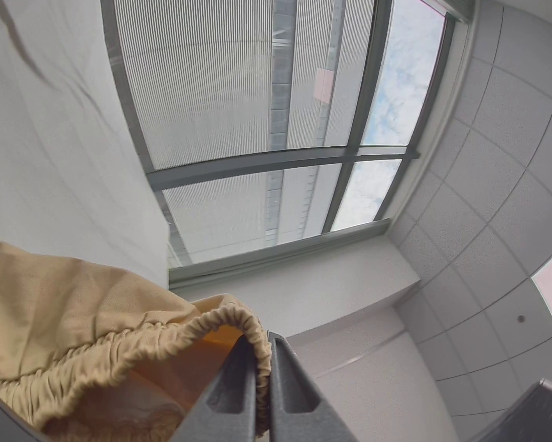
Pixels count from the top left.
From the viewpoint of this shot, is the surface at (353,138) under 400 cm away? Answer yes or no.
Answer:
yes
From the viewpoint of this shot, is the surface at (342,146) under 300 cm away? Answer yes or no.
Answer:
yes
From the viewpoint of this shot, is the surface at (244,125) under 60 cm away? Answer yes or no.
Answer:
no
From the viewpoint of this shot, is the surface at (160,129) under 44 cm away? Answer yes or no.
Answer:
no
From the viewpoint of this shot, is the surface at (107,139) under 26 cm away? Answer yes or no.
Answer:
no
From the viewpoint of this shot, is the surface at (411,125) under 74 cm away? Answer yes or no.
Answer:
no
